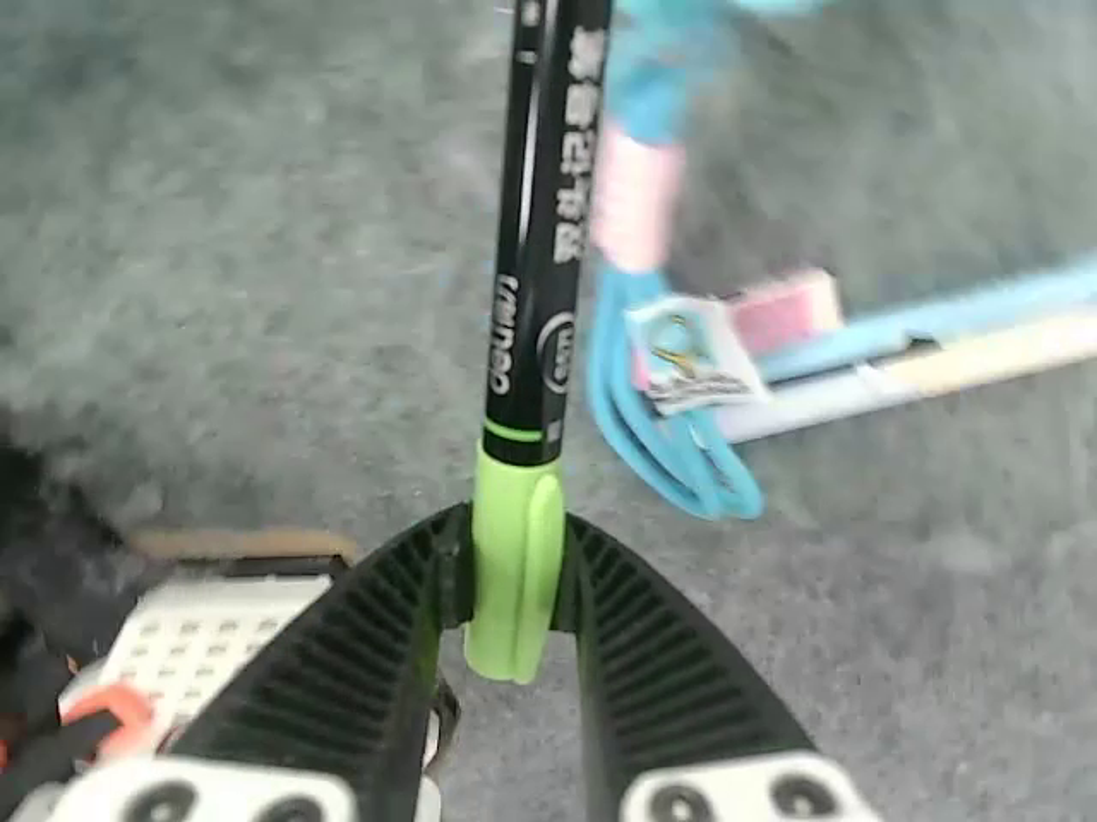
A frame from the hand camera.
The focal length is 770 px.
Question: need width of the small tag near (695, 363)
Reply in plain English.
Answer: It measures about 2.9 cm.

